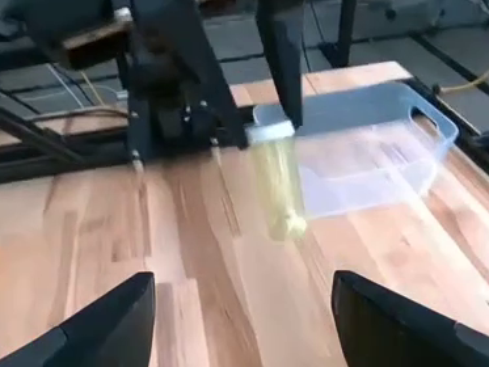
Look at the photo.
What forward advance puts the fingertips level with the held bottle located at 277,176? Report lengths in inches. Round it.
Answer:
5
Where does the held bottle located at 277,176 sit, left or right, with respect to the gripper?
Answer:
right
